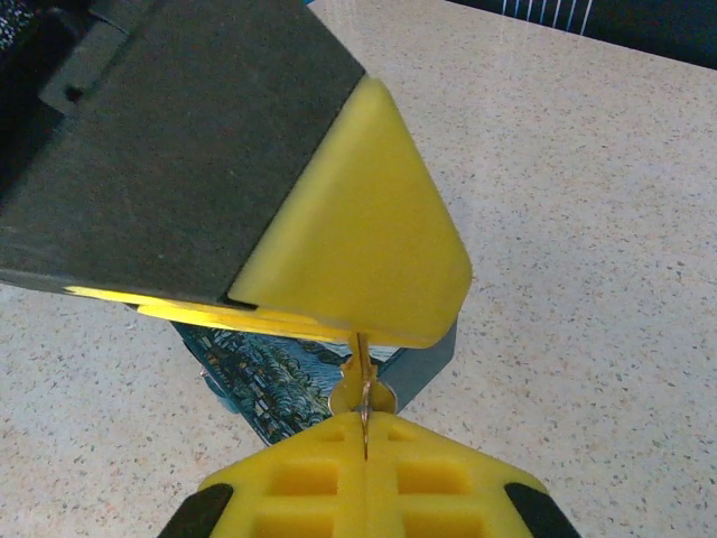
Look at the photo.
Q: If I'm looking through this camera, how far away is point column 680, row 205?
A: 337 millimeters
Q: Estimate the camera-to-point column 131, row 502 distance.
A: 261 millimeters
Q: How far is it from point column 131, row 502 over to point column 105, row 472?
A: 29 millimeters
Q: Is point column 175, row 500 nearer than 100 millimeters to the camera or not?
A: no
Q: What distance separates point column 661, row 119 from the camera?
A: 401 millimeters
